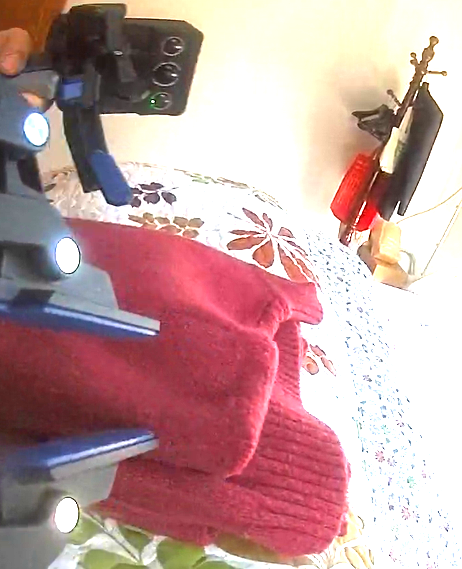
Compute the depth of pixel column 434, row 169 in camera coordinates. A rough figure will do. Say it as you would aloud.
Two hundred fifty-two centimetres
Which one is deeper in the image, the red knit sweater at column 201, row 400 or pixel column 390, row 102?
Pixel column 390, row 102
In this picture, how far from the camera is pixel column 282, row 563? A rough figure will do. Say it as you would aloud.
Sixteen centimetres
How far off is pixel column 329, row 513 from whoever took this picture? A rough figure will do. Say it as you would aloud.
Sixteen centimetres
